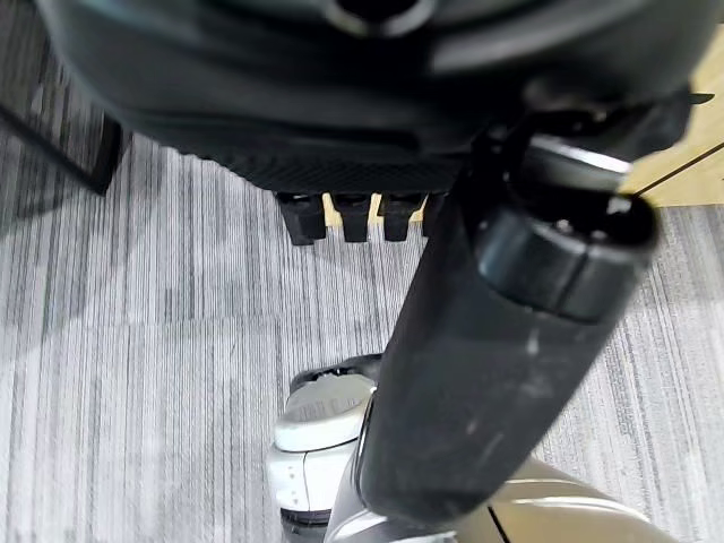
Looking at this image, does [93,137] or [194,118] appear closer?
[194,118]

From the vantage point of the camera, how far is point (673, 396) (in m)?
0.667

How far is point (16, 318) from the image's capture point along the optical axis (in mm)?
583

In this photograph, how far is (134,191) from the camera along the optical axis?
65.0cm

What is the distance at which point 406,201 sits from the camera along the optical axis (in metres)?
0.121

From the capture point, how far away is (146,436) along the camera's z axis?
56.6cm

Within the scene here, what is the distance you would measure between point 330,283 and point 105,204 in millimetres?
447

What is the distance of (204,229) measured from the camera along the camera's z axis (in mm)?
647

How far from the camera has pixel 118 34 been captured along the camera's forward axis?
0.041 meters

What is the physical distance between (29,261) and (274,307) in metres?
0.440

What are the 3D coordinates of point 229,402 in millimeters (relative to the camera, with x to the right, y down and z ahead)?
(-259, 199, 587)

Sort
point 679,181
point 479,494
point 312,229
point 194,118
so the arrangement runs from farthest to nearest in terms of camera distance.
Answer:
1. point 679,181
2. point 312,229
3. point 479,494
4. point 194,118

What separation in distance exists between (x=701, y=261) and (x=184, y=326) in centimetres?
105.0

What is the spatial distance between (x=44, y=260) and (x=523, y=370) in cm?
83.4

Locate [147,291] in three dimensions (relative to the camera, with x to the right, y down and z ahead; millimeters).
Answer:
(-417, 9, 615)

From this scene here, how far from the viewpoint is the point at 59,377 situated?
0.572 meters

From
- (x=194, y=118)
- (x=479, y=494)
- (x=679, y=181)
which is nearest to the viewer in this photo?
(x=194, y=118)

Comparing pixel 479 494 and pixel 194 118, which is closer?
pixel 194 118

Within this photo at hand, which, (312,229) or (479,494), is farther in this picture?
(312,229)

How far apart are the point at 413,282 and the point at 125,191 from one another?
78.0cm

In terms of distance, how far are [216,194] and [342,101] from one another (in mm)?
706

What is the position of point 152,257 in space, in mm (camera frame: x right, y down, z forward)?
(-418, -53, 628)

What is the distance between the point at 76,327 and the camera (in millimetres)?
591
